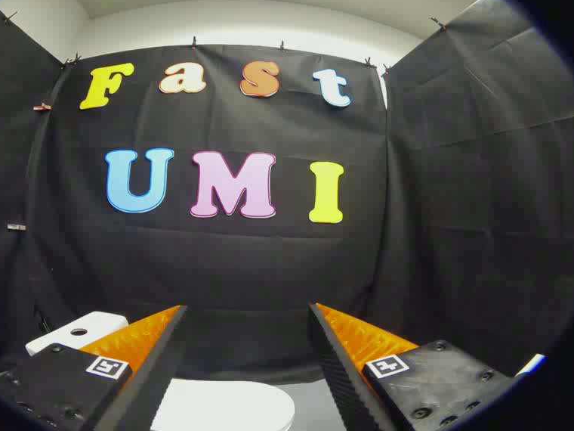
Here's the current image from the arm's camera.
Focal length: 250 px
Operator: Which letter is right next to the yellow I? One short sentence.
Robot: The purple M is right next to the yellow I.
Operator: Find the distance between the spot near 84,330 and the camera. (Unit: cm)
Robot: 42.1 cm
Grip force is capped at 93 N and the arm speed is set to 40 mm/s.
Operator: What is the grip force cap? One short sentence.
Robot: The grip force is capped at 93 N.
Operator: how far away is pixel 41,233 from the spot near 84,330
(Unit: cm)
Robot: 75.6 cm
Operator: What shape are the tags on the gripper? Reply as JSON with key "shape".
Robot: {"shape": "square"}
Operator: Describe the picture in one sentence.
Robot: A two-fingered gripper with orange and black parts points toward a black cloth backdrop with colourful letters spelling "Fast UMI".
